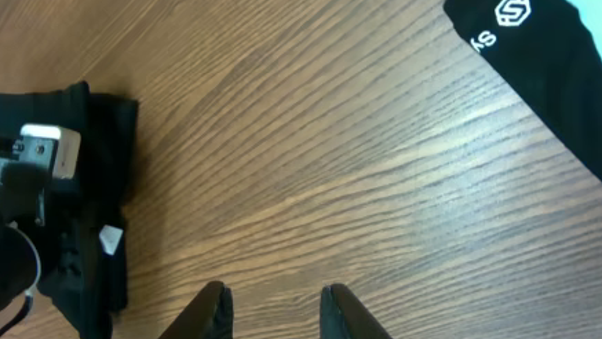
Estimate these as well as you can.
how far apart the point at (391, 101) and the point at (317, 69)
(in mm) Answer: Roughly 62 mm in a straight line.
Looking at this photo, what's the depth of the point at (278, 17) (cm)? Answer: Estimated at 34.2 cm.
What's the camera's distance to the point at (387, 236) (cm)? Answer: It's 31.6 cm away.
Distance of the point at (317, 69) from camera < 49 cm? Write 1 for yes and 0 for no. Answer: 1
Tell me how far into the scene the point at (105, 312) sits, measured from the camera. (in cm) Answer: Close to 42.9 cm.
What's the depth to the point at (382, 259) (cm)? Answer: 32.0 cm.
